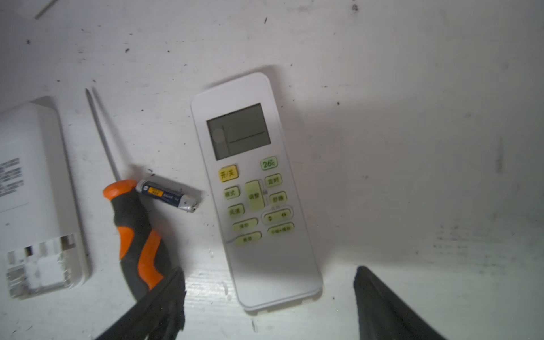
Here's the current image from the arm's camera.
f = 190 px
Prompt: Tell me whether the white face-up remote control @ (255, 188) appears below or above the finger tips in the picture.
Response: Above

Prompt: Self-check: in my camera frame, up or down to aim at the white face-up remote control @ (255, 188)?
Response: Up

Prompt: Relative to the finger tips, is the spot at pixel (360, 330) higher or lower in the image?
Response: Lower

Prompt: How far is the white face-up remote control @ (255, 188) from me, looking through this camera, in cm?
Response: 11.6 cm

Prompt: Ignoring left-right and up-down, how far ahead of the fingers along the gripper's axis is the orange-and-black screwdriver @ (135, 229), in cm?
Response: 3.2 cm

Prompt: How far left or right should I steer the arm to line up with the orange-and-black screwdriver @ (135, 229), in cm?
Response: Left 8.6 cm

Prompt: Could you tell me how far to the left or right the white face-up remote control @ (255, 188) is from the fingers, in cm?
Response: Left 0.8 cm

